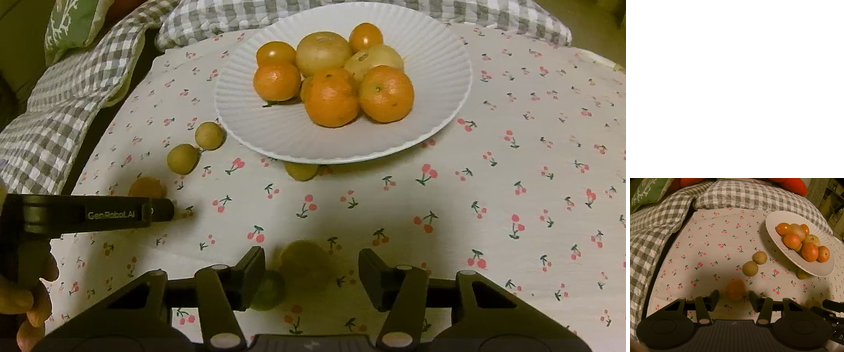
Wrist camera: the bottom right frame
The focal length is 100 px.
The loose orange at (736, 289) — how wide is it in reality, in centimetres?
My estimate is 3.0 centimetres.
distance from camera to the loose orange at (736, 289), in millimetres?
142 millimetres or so.
